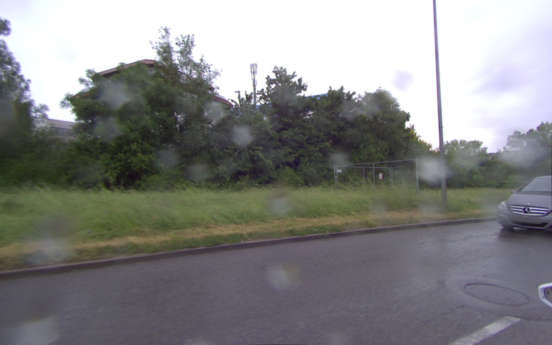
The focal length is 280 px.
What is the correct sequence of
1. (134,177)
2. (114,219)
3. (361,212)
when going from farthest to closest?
(134,177), (361,212), (114,219)

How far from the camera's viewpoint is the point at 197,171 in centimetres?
2016

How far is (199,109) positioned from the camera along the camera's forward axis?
24021mm

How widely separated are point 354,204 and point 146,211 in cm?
596

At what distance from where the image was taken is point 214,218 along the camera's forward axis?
22.2ft

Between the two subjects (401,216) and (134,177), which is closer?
(401,216)

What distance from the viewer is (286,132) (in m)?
23.4

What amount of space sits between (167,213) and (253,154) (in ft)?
46.9

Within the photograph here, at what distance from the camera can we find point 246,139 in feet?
64.7

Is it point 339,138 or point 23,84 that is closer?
point 23,84

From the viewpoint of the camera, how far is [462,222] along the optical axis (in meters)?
8.87

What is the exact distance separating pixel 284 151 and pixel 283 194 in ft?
46.9

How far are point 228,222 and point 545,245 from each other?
8.55 meters

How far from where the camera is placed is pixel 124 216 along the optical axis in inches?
232

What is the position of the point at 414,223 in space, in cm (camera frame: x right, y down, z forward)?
(393, 134, 815)

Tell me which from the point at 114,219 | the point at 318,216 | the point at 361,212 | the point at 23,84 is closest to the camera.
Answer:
the point at 114,219

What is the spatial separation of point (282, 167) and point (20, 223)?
18417mm

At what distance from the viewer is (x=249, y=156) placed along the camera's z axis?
20722mm

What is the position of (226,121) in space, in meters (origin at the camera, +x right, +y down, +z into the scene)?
(-4.65, -4.62, 25.57)

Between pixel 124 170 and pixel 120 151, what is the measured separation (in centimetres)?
107

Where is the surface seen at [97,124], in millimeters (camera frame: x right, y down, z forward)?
(-10529, -2802, 16537)

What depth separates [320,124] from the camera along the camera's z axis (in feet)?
86.8

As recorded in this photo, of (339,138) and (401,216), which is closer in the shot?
(401,216)
